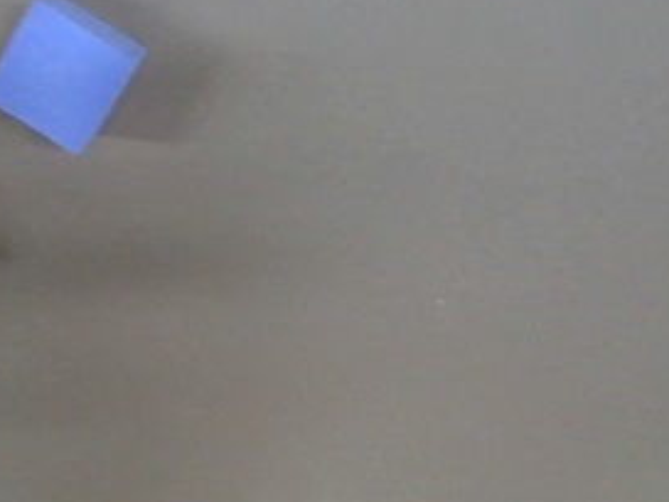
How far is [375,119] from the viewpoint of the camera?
1.820 ft

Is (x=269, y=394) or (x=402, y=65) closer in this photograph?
(x=402, y=65)

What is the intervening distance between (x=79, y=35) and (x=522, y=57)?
24.9 centimetres

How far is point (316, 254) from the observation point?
1.898 ft

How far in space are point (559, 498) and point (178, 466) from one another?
25.0cm

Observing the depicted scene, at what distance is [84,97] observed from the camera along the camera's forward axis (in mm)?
481

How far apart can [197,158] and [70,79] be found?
0.330ft

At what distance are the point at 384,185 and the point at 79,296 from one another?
19.8 centimetres

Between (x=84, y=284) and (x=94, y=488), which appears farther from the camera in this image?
(x=94, y=488)

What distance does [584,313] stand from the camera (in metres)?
0.603

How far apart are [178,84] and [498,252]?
21.6cm

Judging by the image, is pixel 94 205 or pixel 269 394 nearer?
pixel 94 205

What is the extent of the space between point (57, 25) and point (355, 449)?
0.324 metres

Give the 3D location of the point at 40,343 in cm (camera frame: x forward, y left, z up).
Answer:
(58.5, 18.4, -5.8)

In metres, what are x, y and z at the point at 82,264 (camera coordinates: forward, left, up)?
(0.570, 0.154, -0.008)

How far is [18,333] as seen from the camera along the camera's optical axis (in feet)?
1.908

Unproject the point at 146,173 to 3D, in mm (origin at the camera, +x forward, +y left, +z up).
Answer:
(555, 112, 46)

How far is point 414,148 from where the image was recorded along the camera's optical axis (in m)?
0.562

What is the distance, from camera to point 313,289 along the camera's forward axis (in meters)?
0.585

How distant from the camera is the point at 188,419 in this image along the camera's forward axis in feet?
1.993

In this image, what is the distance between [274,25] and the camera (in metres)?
0.534
